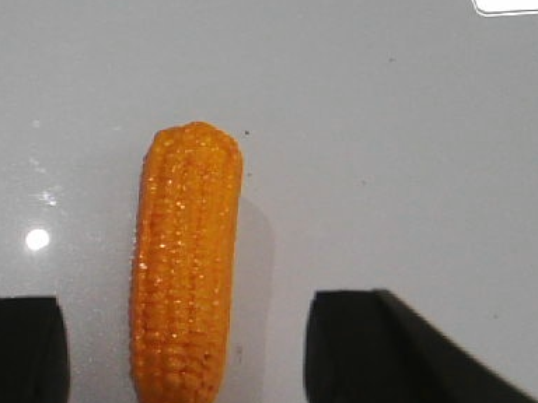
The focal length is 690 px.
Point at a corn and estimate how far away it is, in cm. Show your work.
Location: (194, 161)
Edge pixels: (133, 277), (230, 285)
Span in pixels = sqrt((230 - 133)^2 + (285 - 277)^2) = 97 px
Actual span: about 3.9 cm
Depth = focal length * actual span / span in pixels = 690 * 3.9 / 97 = 27.7 cm
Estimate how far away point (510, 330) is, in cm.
28.9
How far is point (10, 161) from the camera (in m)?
0.364
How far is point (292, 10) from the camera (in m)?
0.414
